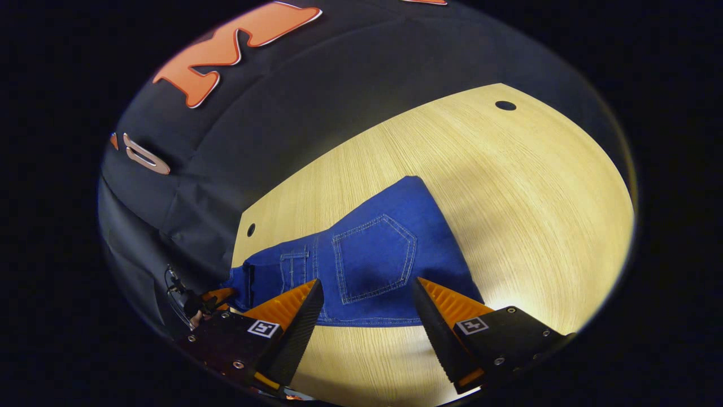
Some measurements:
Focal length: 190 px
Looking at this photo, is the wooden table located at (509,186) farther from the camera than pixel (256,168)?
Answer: no
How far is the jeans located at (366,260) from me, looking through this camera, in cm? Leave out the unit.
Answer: 20.7
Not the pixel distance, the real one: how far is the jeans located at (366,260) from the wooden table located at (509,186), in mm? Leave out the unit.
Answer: 236
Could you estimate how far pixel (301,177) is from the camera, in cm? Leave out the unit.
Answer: 47.6
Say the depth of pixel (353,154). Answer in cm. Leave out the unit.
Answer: 41.2
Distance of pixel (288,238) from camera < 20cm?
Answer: no
